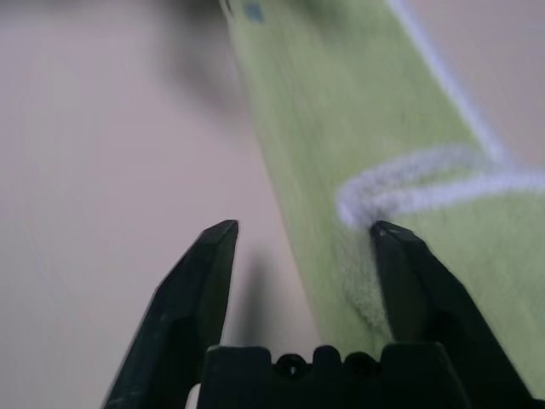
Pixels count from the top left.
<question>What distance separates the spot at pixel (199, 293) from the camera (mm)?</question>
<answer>Approx. 79 millimeters</answer>
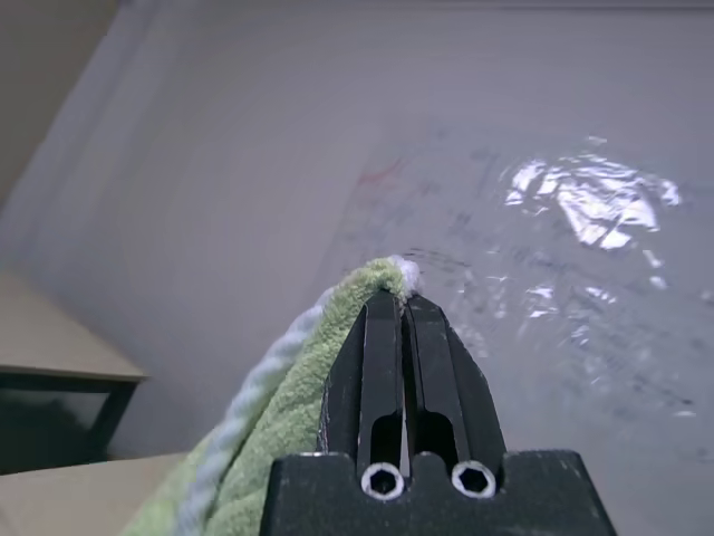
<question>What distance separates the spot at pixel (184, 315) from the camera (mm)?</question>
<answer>Approx. 1549 millimeters</answer>
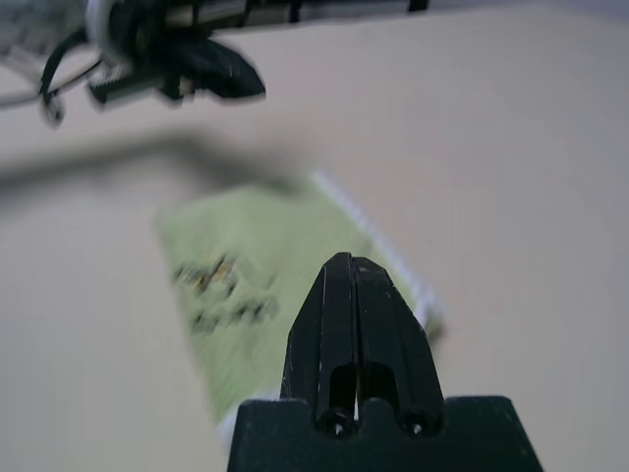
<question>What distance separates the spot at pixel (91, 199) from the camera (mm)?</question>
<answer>Approx. 329 millimeters</answer>
